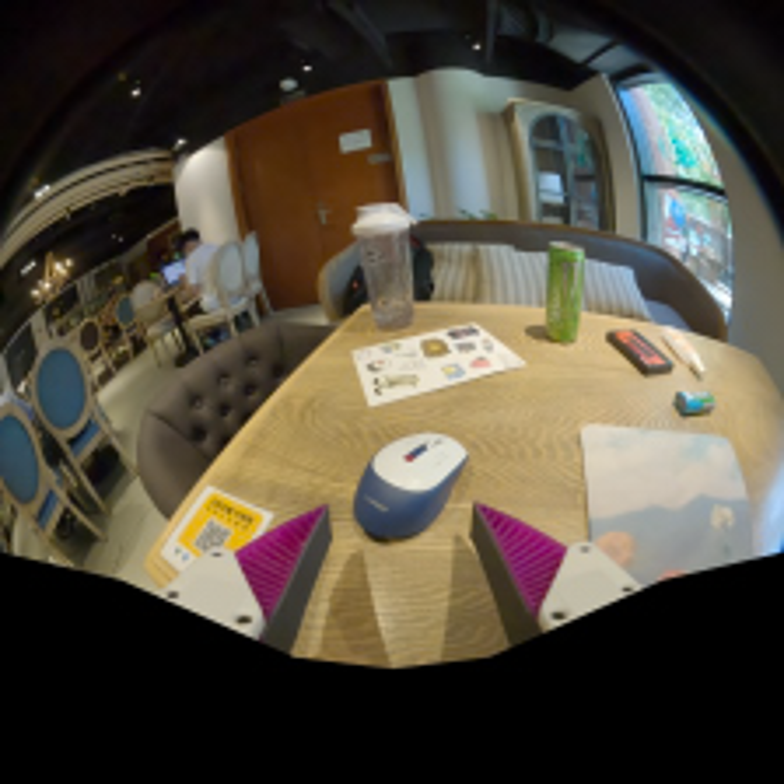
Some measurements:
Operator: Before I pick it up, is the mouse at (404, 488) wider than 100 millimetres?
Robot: No.
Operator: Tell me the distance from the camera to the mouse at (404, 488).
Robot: 219 millimetres.
